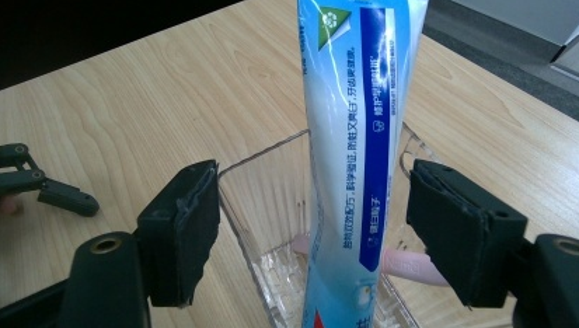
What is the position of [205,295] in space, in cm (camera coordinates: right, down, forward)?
(-5.8, 9.1, 21.0)

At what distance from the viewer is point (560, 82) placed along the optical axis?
3.859ft

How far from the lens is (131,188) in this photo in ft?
0.867

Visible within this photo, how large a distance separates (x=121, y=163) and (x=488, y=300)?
29.2 centimetres

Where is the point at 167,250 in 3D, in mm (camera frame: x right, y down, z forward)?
(-27, 19, 66)

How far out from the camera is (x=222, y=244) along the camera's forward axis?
0.756ft

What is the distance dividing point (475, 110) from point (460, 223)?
27.3cm

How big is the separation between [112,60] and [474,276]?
429mm

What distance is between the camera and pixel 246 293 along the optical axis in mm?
210

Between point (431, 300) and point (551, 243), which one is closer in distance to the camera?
point (551, 243)

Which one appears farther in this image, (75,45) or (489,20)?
(489,20)

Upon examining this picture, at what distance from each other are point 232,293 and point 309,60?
0.165 meters

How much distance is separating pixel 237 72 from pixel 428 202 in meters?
0.303

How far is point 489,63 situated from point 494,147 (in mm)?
1249

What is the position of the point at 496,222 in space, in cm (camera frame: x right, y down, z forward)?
(4.5, 1.3, 6.6)

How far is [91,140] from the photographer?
0.980 ft

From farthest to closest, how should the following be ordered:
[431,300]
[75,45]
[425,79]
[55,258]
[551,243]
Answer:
1. [75,45]
2. [425,79]
3. [55,258]
4. [431,300]
5. [551,243]

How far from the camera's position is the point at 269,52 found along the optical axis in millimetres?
368

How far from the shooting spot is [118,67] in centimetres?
36.4

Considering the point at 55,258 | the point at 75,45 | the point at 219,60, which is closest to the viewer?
the point at 55,258

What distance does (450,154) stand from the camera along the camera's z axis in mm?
268

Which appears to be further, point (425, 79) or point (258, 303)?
point (425, 79)

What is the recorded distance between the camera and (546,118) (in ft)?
0.945
